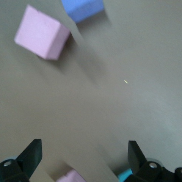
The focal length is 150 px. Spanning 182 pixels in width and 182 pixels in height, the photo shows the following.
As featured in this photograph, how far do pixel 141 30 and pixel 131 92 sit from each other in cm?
12.1

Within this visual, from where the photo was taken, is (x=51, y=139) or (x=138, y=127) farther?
(x=51, y=139)

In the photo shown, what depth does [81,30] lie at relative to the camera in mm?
287

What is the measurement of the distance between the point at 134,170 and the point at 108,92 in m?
0.19

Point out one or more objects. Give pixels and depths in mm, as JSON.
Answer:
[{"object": "loose pink cube", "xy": [41, 33], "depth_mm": 240}]

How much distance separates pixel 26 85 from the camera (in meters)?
0.32

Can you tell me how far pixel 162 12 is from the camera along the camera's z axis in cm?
26.2

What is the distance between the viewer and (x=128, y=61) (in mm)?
287

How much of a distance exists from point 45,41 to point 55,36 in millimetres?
17

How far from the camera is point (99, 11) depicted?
0.897 ft

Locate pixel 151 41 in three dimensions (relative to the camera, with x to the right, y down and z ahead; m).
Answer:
(0.114, -0.094, 0.274)

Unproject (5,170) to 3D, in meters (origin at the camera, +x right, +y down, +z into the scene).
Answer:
(-0.057, 0.053, 0.098)

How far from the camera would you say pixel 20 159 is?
11.6 centimetres

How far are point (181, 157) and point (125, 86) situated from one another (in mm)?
200

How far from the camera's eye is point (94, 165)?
344 mm

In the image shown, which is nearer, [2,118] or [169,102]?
[169,102]

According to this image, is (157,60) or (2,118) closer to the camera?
(157,60)

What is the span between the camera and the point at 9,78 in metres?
0.33
